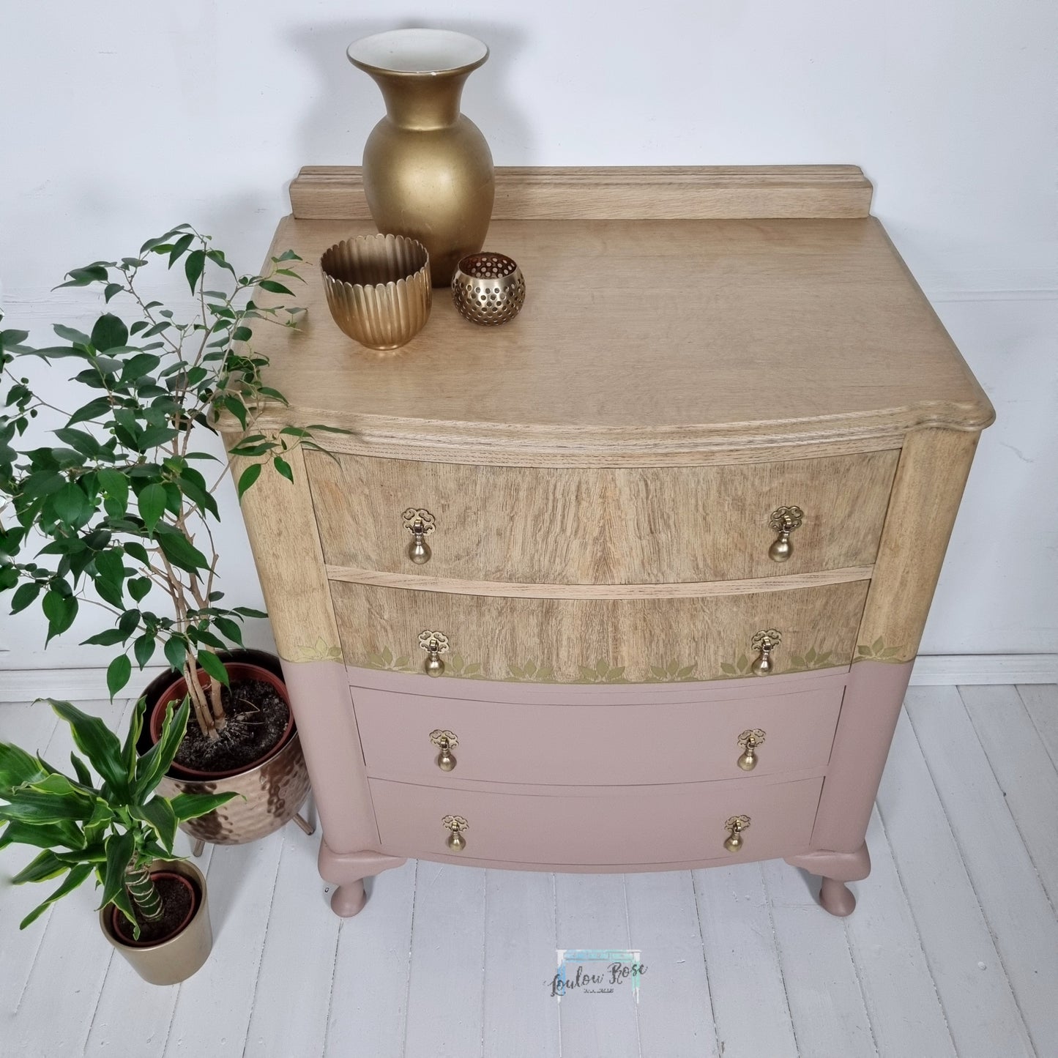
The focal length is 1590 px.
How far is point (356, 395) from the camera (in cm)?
171.8
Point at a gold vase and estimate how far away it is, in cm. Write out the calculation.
Position in the image: (427, 144)
Opposite edges: (409, 30), (446, 285)
Apparent size = sqrt((446 - 409)**2 + (285 - 30)**2) = 258 px
True size ~ 29.4 cm
Distance = focal length * true size / apparent size = 1590 * 29.4 / 258 = 181.2 cm
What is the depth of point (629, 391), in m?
1.713
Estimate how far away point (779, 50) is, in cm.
194.0
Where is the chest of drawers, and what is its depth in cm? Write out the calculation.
Position in the image: (617, 531)
Opposite edges: (337, 907), (865, 182)
Apparent size = sqrt((865 - 337)**2 + (907 - 182)**2) = 897 px
True size ~ 105.2 cm
Distance = focal length * true size / apparent size = 1590 * 105.2 / 897 = 186.5 cm
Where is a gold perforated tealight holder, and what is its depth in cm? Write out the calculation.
Position in the image: (487, 288)
Opposite edges: (457, 266), (520, 311)
Apparent size = sqrt((520 - 457)**2 + (311 - 266)**2) = 77 px
True size ~ 8.7 cm
Distance = focal length * true size / apparent size = 1590 * 8.7 / 77 = 179.6 cm
